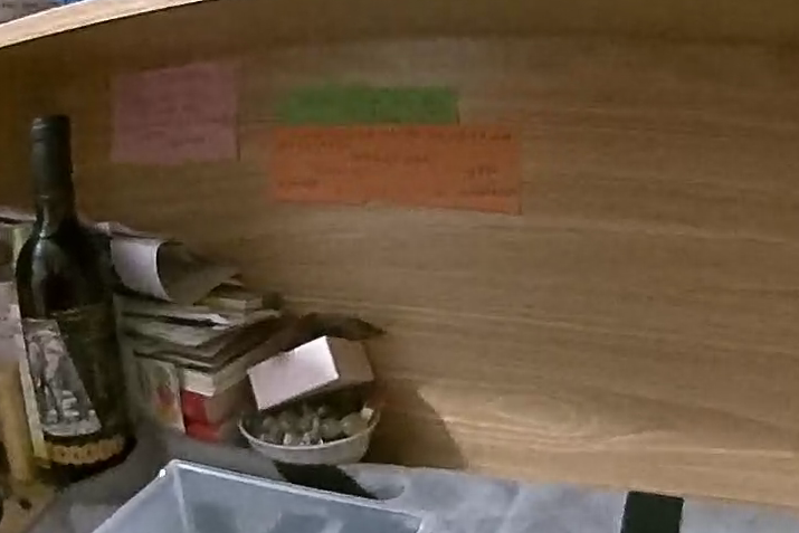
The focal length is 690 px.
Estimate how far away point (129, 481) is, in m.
0.455
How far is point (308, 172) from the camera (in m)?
0.523
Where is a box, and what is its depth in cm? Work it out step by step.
Position in the image: (331, 362)
Edges: (250, 386), (365, 354)
Span in pixels = √((365 − 250)² + (386 − 354)²) = 119 px
Real span ≈ 9.2 cm
Distance from the camera = focal length × real span ÷ span in pixels = 690 × 9.2 ÷ 119 = 53.3 cm
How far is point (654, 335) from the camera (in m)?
0.485
